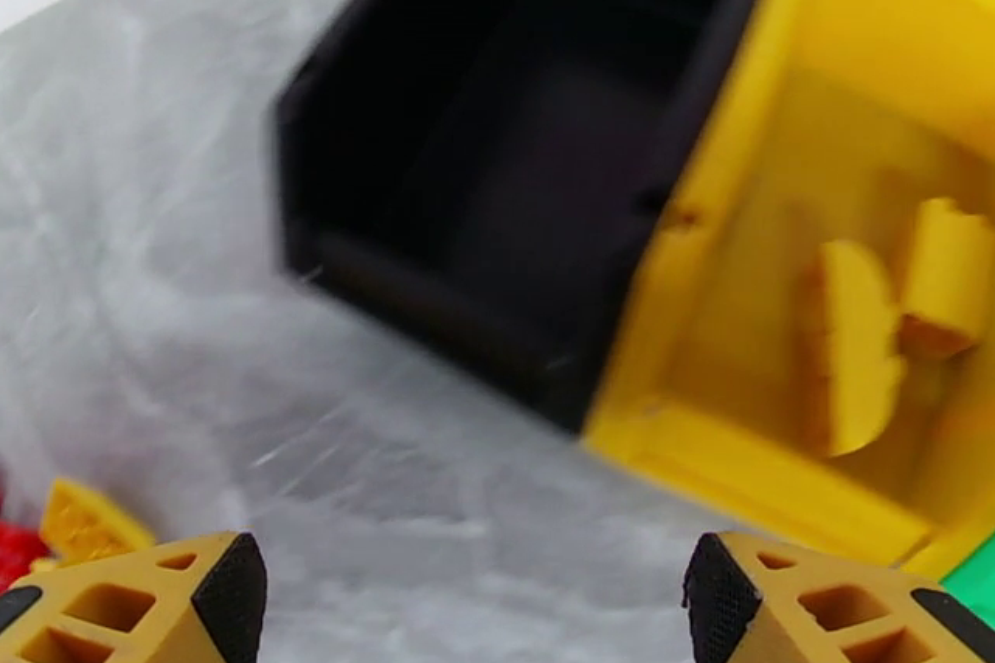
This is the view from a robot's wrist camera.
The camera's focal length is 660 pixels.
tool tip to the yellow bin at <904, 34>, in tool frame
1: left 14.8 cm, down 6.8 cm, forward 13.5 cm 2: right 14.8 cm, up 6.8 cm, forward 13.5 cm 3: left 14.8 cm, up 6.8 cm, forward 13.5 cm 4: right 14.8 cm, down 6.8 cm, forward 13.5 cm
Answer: 2: right 14.8 cm, up 6.8 cm, forward 13.5 cm
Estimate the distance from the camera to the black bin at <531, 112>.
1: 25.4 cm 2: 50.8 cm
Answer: 1: 25.4 cm
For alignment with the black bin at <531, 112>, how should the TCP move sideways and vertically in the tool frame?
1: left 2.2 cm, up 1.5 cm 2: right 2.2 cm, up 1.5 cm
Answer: 2: right 2.2 cm, up 1.5 cm
